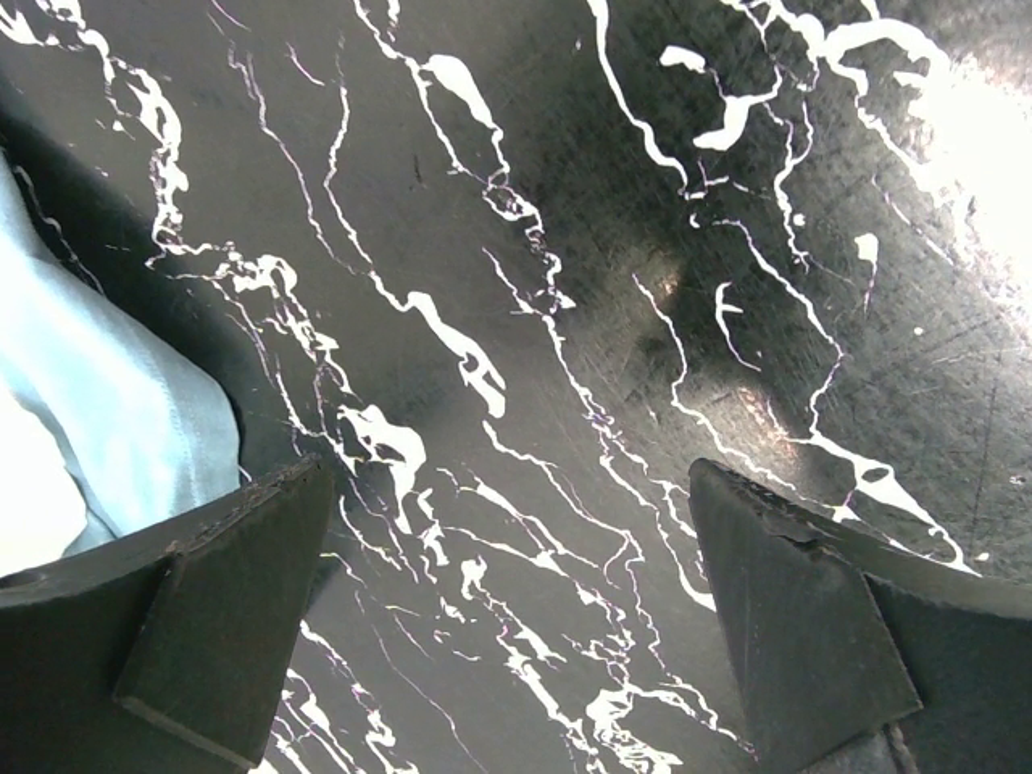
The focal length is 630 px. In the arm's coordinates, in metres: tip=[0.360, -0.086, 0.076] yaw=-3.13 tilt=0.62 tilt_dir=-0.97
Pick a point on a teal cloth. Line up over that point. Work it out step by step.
Teal cloth: pixel (141, 423)
Going straight down, the gripper lands at: (586, 386)
Error right in the picture: about -0.186 m
Error up in the picture: about -0.037 m
Picture right, in the arm's axes = (cos(yaw), sin(yaw)) = (cos(-3.13), sin(-3.13)) = (-1.000, -0.012)
Picture up, in the arm's axes = (-sin(yaw), cos(yaw)) = (0.012, -1.000)
Move = error right * picture right + error up * picture up = -0.186 * (-1.000, -0.012) + (-0.037) * (0.012, -1.000) = (0.186, 0.039) m
Goal = tip + move = (0.360, -0.086) + (0.186, 0.039) = (0.546, -0.047) m
Length of the move = sqrt(0.186^2 + 0.039^2) = 0.190 m
Lined up already (within 0.02 m)? 0.190 >= 0.02, so no
